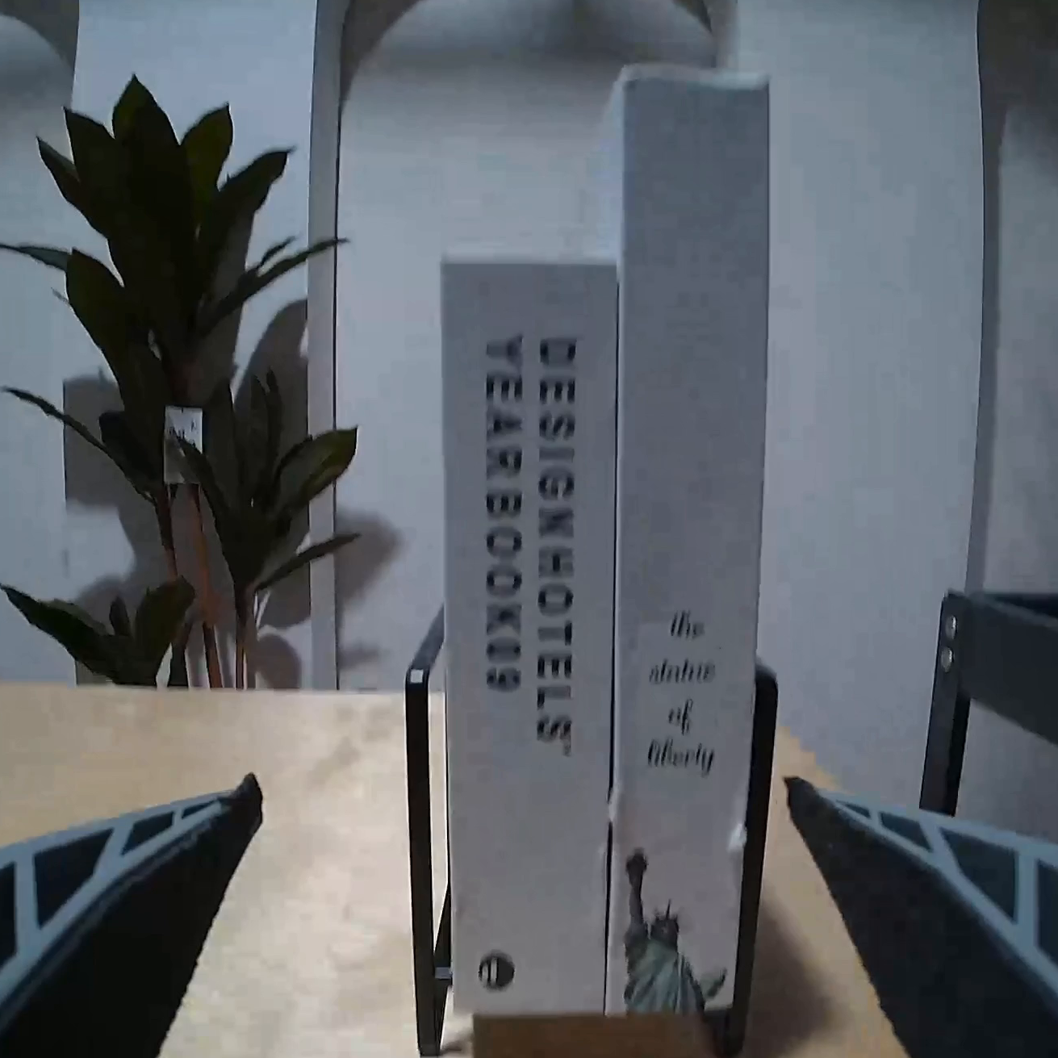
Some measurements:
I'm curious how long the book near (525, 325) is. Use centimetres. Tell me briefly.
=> That's around 21.5 cm.
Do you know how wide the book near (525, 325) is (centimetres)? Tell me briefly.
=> Looks like 4.5 cm.
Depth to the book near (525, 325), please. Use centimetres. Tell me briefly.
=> Maybe 19.9 cm.
